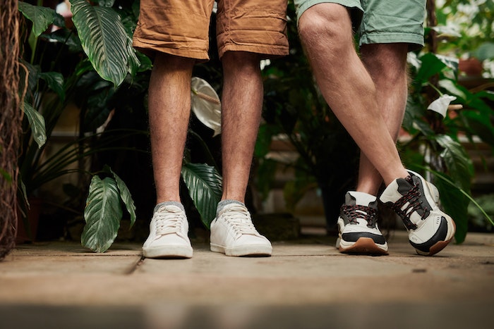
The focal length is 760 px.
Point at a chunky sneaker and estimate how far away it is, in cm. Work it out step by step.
Pixel: (420, 213)
Edge pixels: (398, 178), (442, 249)
Size in the image = √((442 - 398)² + (249 - 178)²) = 84 px
Physical size ≈ 18.5 cm
Distance from the camera = focal length × physical size / size in the image = 760 × 18.5 / 84 = 167.4 cm
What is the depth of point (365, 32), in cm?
177.2
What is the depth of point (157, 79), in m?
1.72
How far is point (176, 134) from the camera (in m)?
1.71
